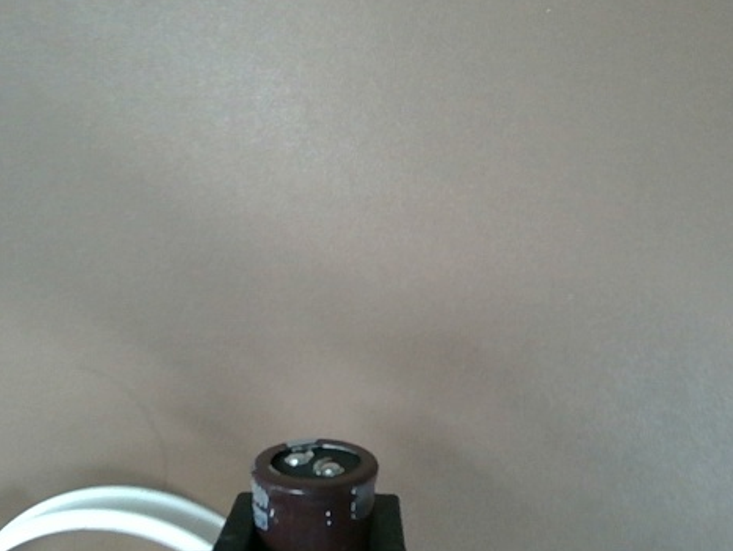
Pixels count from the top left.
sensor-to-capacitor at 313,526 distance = 5.2 in.
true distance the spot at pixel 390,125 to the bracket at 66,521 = 7.7 in.
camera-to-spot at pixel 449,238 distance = 9.2 in.
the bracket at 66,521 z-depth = 8.9 in.
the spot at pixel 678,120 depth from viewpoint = 8.8 in.
